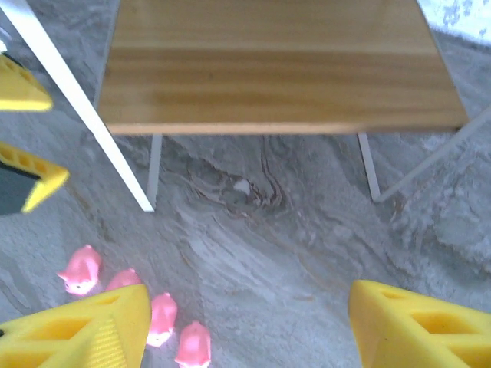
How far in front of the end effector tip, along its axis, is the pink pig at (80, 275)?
16.1 cm
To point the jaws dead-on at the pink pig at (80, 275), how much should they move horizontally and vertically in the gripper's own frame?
16.6 cm left, 13.7 cm down
